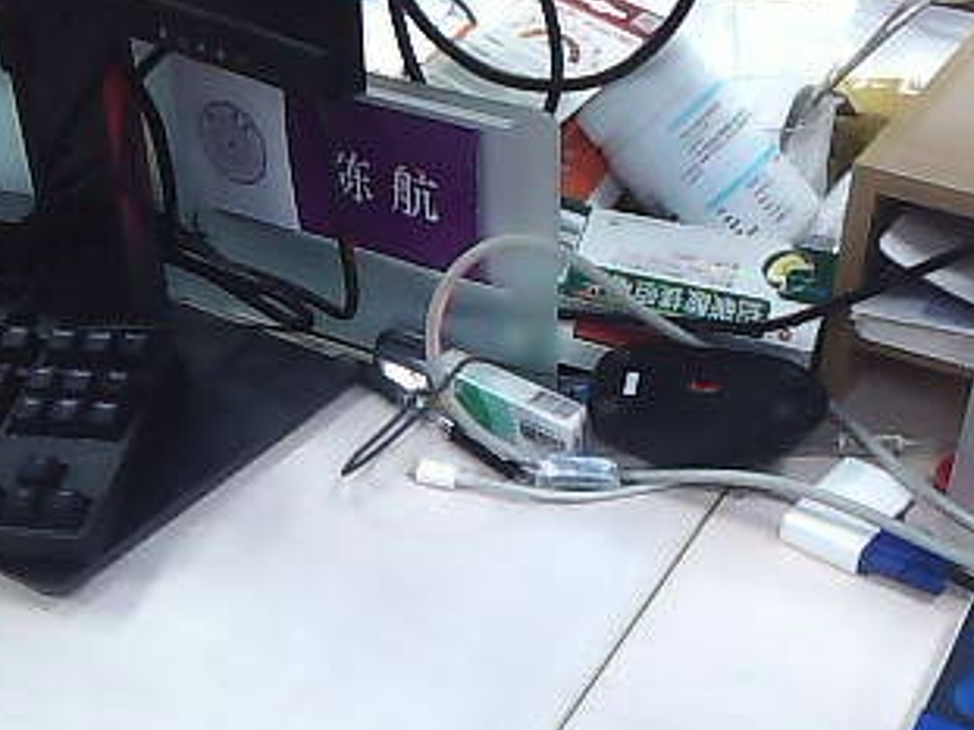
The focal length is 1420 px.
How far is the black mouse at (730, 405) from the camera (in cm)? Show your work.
True span ≈ 11.0 cm
Opposite edges: (590, 405), (828, 405)
Span in the image = 828 - 590 = 238 px
Distance = focal length · true span / span in the image = 1420 · 11.0 / 238 = 65.6 cm
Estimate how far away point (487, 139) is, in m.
0.640
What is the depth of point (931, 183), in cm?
62.8
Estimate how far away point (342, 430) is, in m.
0.735
